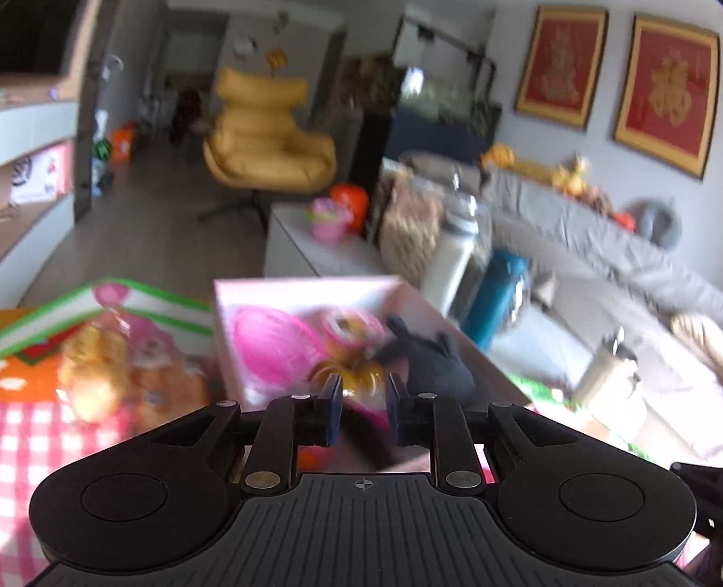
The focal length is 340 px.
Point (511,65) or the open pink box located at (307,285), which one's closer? The open pink box located at (307,285)
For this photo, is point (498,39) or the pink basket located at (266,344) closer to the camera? The pink basket located at (266,344)
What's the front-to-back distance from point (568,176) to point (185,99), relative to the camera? 1.12 m
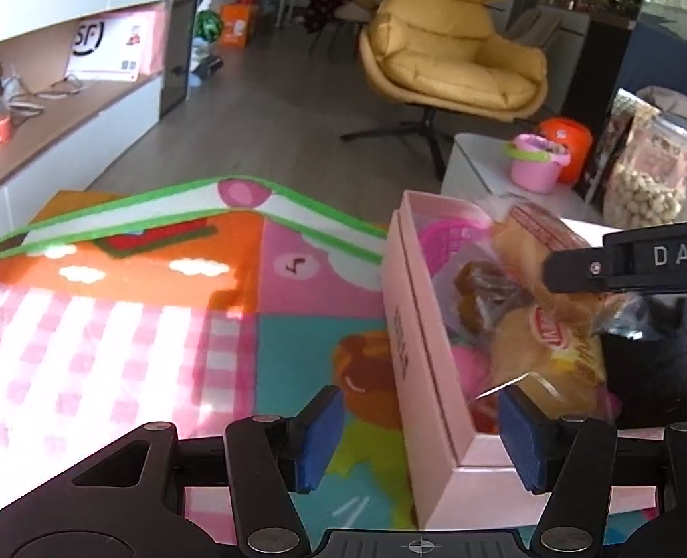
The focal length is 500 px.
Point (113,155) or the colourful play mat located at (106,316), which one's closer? The colourful play mat located at (106,316)
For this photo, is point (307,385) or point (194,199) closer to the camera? Point (307,385)
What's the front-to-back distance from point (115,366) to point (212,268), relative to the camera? 0.08 m
